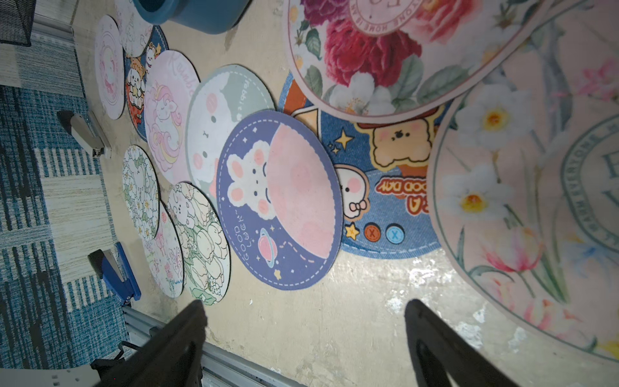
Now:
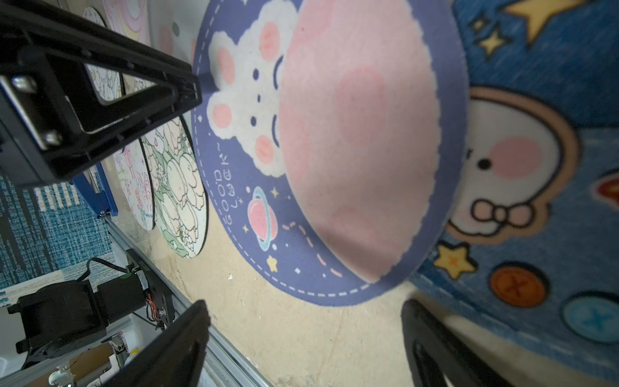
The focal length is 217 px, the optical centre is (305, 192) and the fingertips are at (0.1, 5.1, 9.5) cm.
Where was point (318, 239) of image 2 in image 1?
[299, 245]
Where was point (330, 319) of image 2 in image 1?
[316, 294]
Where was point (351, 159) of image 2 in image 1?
[303, 199]
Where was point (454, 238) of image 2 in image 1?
[348, 221]
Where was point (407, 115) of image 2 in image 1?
[317, 178]
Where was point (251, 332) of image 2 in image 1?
[271, 341]
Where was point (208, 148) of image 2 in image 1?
[229, 214]
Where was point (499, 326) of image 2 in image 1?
[375, 253]
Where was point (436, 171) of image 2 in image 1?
[333, 196]
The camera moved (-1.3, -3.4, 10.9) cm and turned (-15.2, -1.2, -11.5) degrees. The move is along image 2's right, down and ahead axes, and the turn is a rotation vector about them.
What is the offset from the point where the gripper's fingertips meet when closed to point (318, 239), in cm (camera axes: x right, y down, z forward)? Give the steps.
Match in image 1: (299, 245)
Lens distortion: small
Corrected for the turn = (299, 245) rotated by (15.2, 1.2, 11.5) degrees = (299, 185)
Parallax in y = 185 - 239 = -54 px
Pixels from centre = 185 - 192 = -7 px
Depth = (focal length · move down - pixels from centre · move ahead) / parallax = (217 · (-3.4) - (-7) · 10.9) / (-54) = (-737.8 - (-76.3)) / (-54) = -661.5 / (-54) = 12.2 cm
Right of the camera ≈ 0.8 cm
Down from the camera ≈ 2.5 cm
Offset = (right, down, depth) - fingertips = (0.8, 2.5, 12.2) - (0.1, 5.1, 9.5) = (0.7, -2.6, 2.7) cm
Is that point where the fingertips would close? no
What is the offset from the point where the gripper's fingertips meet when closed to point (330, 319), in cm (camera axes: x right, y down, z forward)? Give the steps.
Match in image 1: (316, 294)
Lens distortion: small
Corrected for the turn = (316, 294) rotated by (15.2, 1.2, 11.5) degrees = (306, 231)
Parallax in y = 231 - 319 = -88 px
Pixels from centre = 231 - 192 = 39 px
Depth = (focal length · move down - pixels from centre · move ahead) / parallax = (217 · (-3.4) - 39 · 10.9) / (-88) = (-737.8 - 425.1) / (-88) = -1162.9 / (-88) = 13.2 cm
Right of the camera ≈ 1.5 cm
Down from the camera ≈ 7.2 cm
Offset = (right, down, depth) - fingertips = (1.5, 7.2, 13.2) - (0.1, 5.1, 9.5) = (1.4, 2.1, 3.7) cm
Is that point where the fingertips would close? no
